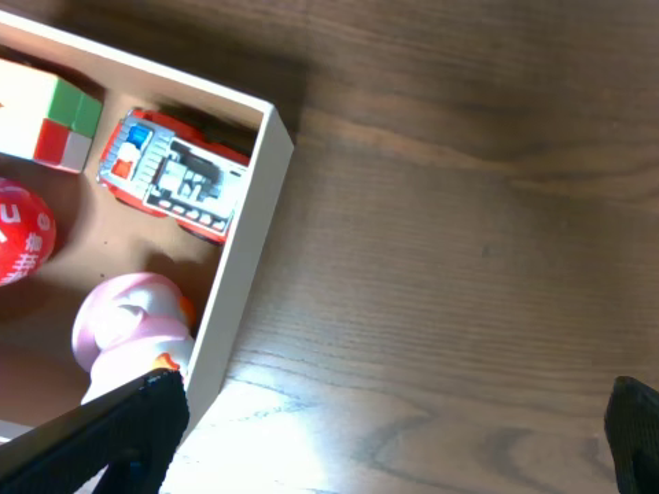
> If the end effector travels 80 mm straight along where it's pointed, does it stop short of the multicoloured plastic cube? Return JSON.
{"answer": true}
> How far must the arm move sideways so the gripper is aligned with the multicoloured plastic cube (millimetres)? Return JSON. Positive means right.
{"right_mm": -202}
